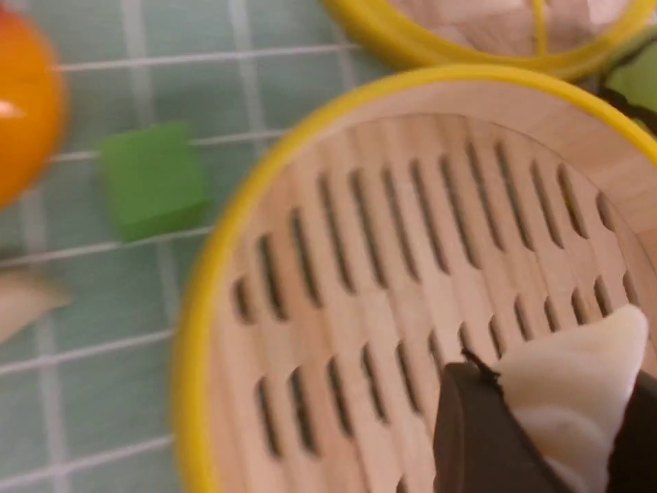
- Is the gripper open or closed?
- Closed around a pale object
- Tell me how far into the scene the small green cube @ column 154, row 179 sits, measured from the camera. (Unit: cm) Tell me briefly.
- It's about 23.2 cm away.
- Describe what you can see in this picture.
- A round wooden steamer basket with a slatted base and a yellow rim sits on a green surface with a grid of pale lines. A green block and a shiny orange object are to its left, and part of another yellow-rimmed round item is at the top. Dark gripper fingers with something pale between them are at the lower right.
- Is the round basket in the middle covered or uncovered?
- Uncovered
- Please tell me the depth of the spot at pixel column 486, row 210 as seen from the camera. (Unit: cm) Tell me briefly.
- The depth is 28.0 cm.
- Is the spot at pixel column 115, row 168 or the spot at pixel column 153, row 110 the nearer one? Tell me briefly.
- The spot at pixel column 115, row 168 is nearer.
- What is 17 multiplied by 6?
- 102
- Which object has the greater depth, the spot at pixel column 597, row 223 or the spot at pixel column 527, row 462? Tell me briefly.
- The more distant is the spot at pixel column 597, row 223.
